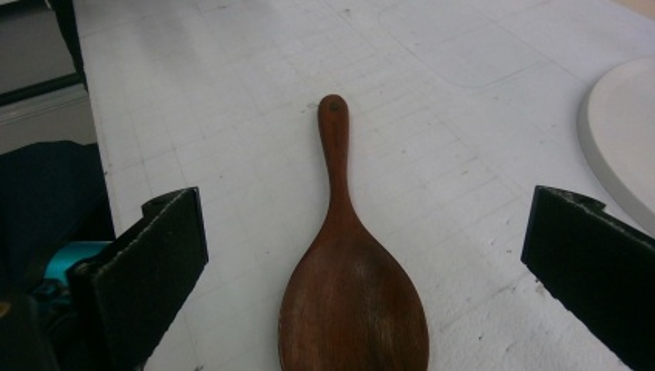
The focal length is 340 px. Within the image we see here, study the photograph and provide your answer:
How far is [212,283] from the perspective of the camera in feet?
0.64

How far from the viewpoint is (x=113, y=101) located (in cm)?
28.7

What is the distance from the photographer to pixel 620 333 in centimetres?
6.8

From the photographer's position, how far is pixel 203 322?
0.18 metres

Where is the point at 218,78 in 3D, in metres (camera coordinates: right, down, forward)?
(-0.097, -0.095, 0.299)

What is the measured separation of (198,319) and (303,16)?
30.4 centimetres

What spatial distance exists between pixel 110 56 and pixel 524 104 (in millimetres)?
377

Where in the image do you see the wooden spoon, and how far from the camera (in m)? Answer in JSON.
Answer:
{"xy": [348, 297], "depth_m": 0.173}

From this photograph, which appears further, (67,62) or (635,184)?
(67,62)

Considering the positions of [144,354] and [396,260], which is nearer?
[144,354]

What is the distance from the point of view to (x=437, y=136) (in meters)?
0.25

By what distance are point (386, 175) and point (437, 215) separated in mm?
44

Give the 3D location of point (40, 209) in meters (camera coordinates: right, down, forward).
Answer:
(-0.255, 0.022, 0.297)

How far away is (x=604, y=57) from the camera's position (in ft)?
0.97

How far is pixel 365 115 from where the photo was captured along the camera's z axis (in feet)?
0.87

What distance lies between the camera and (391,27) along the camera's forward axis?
13.11 inches

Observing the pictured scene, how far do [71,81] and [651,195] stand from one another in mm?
1560

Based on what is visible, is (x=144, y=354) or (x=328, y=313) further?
(x=328, y=313)
